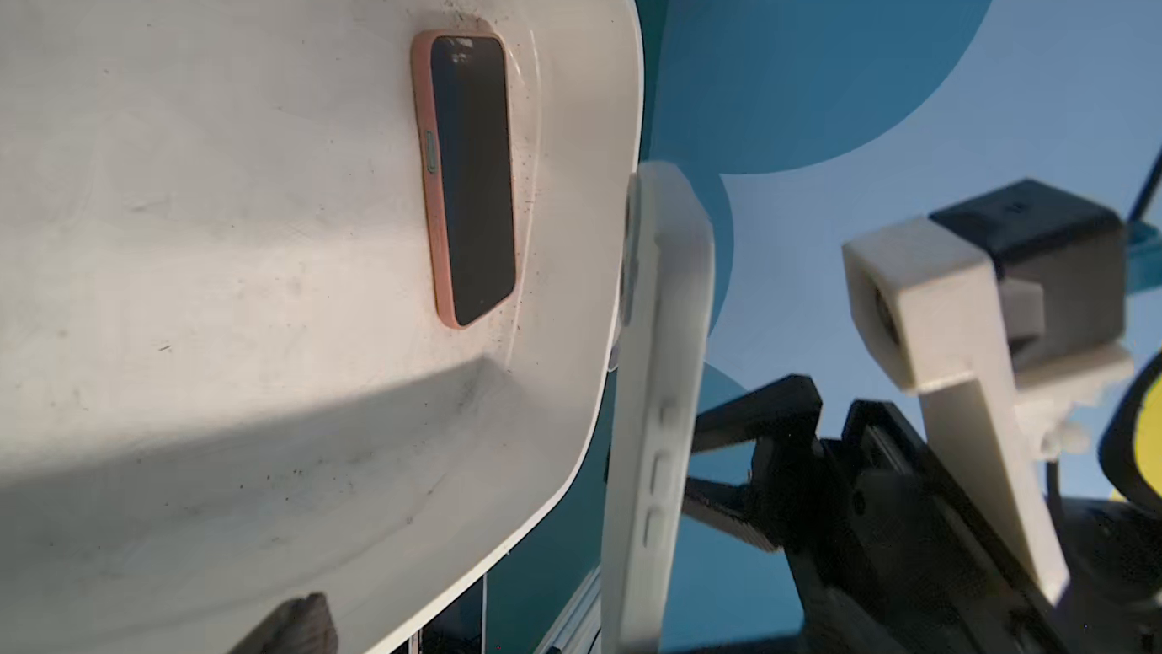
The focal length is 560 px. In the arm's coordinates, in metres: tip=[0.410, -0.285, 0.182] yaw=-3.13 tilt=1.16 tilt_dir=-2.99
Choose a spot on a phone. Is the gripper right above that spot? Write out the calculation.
Phone: at (461, 65)
Spot straight below the gripper: (39, 394)
Gap right in the picture ≈ 0.188 m
Gap up in the picture ≈ 0.080 m
Picture right, in the arm's axes = (cos(yaw), sin(yaw)) = (cos(-3.13), sin(-3.13)) = (-1.000, -0.012)
Picture up, in the arm's axes = (-sin(yaw), cos(yaw)) = (0.012, -1.000)
Move = gap right × picture right + gap up × picture up = 0.188 × (-1.000, -0.012) + 0.080 × (0.012, -1.000) = (-0.187, -0.082) m
Goal = tip + move = (0.410, -0.285) + (-0.187, -0.082) = (0.223, -0.367) m
Distance to move = √((-0.187)² + (-0.082)²) = 0.204 m
Lined up (within 0.02 m)? 0.204 ≥ 0.02, so no
